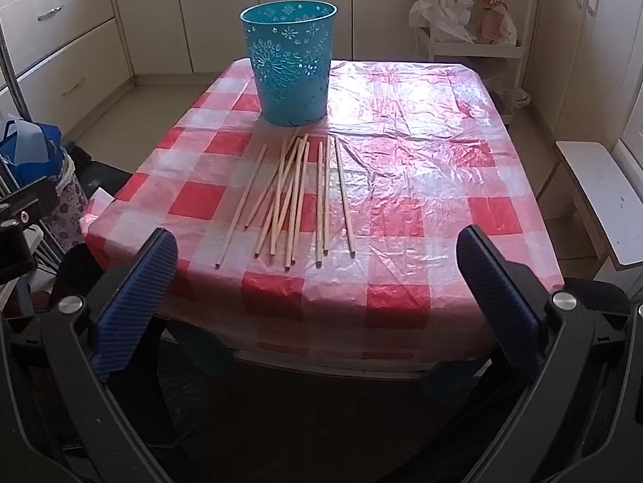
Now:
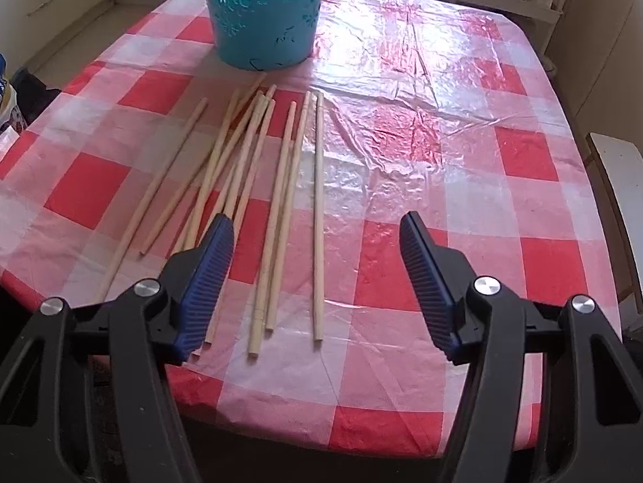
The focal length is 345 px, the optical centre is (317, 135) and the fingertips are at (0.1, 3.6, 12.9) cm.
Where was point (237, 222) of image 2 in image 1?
[300, 205]
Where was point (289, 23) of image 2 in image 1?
[312, 94]
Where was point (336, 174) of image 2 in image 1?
[352, 177]
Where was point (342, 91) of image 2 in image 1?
[349, 133]
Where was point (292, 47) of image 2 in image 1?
[315, 109]
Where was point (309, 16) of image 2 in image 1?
[323, 88]
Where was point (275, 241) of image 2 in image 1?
[322, 211]
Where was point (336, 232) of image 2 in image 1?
[355, 204]
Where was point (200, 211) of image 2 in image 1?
[278, 202]
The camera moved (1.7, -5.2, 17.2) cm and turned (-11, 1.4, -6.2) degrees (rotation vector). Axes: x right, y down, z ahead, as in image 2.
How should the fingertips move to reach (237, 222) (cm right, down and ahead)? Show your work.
Match in image 1: (300, 205)
Lens distortion: small
Without the rotation = (300, 205) rotated by (11, -1.4, 6.2) degrees = (288, 135)
Disparity in y = 135 - 222 = -87 px
Pixels from centre = 135 - 135 = 0 px
Depth = (focal length * move down - pixels from centre * move ahead) / disparity = (345 * (-5.2) - 0 * 17.2) / (-87) = (-1794 - 0) / (-87) = -1794 / (-87) = 20.6 cm
Right of the camera ~ -5.0 cm
Down from the camera ~ 5.4 cm
Offset = (right, down, depth) - fingertips = (-5.0, 5.4, 20.6) - (0.1, 3.6, 12.9) = (-5.1, 1.8, 7.7) cm
Between the fingers? no
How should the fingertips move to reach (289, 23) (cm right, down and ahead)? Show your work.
Match in image 1: (312, 94)
Lens distortion: small
Without the rotation = (312, 94) rotated by (11, -1.4, 6.2) degrees = (312, 24)
Disparity in x = 312 - 289 = 23 px
Pixels from centre = 312 - 317 = -5 px
Depth = (focal length * move right - pixels from centre * move ahead) / disparity = (345 * 1.7 - (-5) * 17.2) / 23 = (586.5 - (-86)) / 23 = 672.5 / 23 = 29.2 cm
Right of the camera ~ -2.4 cm
Down from the camera ~ -9.9 cm
Offset = (right, down, depth) - fingertips = (-2.4, -9.9, 29.2) - (0.1, 3.6, 12.9) = (-2.5, -13.5, 16.3) cm
Between the fingers? no
